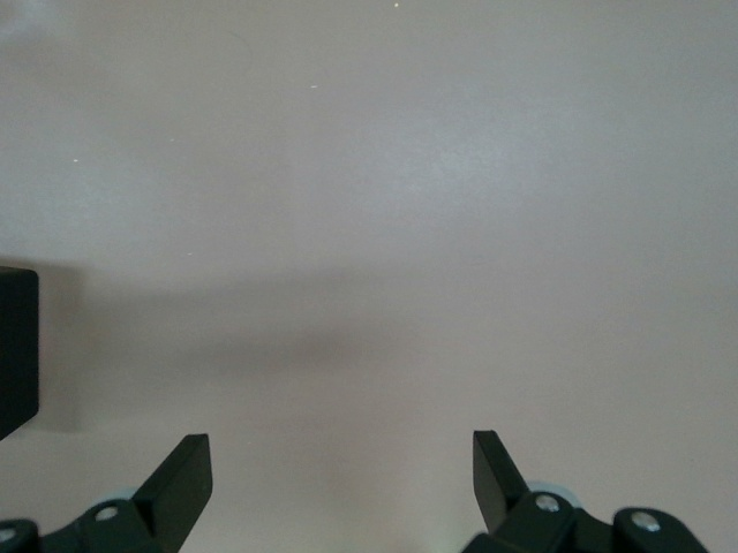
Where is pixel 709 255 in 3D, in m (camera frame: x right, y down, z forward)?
(0.451, -0.031, 0.590)

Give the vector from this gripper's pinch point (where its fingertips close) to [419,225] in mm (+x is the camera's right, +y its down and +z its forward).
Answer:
(74, -131, 436)

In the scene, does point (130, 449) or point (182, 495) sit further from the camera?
point (130, 449)

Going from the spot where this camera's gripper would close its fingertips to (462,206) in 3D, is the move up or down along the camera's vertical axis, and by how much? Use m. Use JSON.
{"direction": "up", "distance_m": 0.155}

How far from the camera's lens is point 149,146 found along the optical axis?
0.598m

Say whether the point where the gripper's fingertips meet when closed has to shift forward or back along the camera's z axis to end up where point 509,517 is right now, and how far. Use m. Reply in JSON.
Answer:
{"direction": "back", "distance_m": 0.059}

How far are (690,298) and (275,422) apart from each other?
0.606 metres

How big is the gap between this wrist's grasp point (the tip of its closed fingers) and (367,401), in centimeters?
49.4

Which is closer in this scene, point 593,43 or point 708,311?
point 593,43

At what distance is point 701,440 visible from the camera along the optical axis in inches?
24.87

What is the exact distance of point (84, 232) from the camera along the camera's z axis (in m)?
0.620

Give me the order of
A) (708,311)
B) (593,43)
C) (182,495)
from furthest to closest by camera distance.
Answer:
(708,311) → (593,43) → (182,495)

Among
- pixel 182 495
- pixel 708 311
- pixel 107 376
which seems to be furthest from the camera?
pixel 107 376

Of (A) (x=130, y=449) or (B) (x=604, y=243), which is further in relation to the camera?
(A) (x=130, y=449)

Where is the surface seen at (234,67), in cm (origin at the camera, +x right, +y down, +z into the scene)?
(-17.9, -27.5, 57.7)

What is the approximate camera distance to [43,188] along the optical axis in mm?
612

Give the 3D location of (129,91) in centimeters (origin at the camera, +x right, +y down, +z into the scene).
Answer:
(-32.2, -24.8, 58.7)

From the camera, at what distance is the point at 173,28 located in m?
0.572

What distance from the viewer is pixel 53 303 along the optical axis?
2.093 ft

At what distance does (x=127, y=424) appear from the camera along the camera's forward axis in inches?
26.17

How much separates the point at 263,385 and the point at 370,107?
0.414 meters

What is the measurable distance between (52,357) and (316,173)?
1.563 feet

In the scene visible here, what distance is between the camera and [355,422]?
64.9 centimetres

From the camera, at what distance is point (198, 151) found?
0.596 metres

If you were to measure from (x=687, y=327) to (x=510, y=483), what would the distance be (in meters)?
0.632

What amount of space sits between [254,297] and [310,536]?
1.252 ft

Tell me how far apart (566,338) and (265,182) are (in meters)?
0.464
